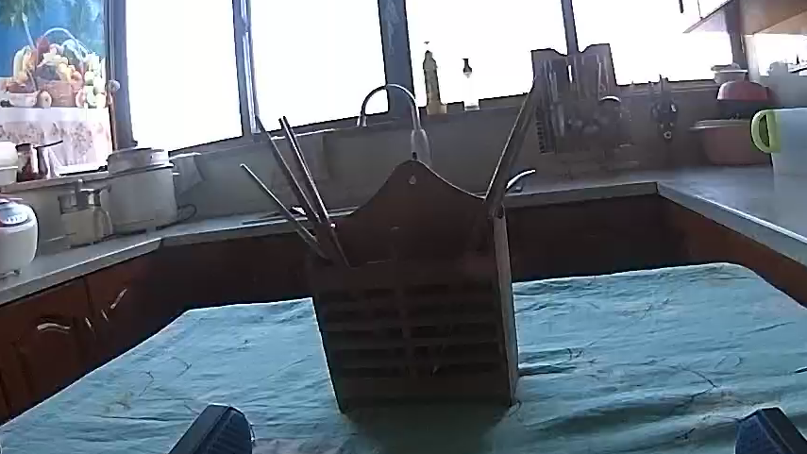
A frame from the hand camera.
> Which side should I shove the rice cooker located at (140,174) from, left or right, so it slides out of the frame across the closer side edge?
right
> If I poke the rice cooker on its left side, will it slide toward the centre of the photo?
yes
